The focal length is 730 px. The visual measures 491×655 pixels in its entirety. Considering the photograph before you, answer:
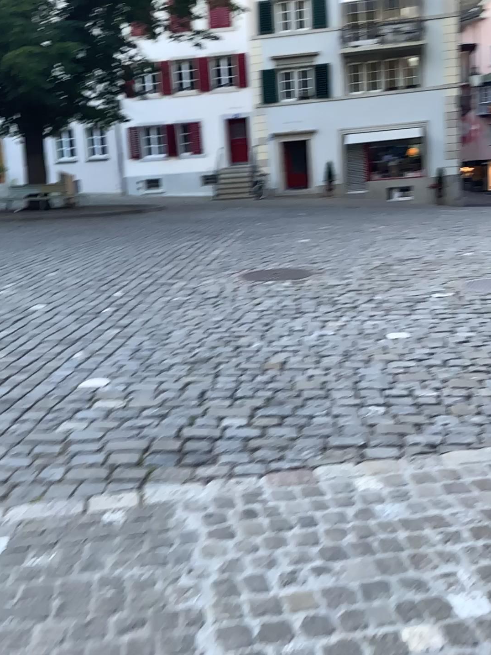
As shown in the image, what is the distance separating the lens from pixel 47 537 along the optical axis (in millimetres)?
2602

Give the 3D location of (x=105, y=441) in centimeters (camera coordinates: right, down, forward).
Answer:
(-66, 54, 347)

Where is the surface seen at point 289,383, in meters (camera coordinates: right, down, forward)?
(0.26, 0.32, 4.19)

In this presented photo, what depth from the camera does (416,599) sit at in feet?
7.04

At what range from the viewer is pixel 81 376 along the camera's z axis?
177 inches

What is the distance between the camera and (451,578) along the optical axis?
7.33ft

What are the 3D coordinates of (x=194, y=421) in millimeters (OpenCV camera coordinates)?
(-257, 469, 3689)

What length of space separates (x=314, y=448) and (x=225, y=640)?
53.6 inches

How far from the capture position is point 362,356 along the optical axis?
182 inches

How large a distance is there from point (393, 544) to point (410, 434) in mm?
997

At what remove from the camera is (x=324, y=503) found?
2.75 metres

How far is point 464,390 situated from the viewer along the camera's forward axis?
3.91 meters

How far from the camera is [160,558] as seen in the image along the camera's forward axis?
7.98 feet

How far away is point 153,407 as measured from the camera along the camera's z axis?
3.92 metres
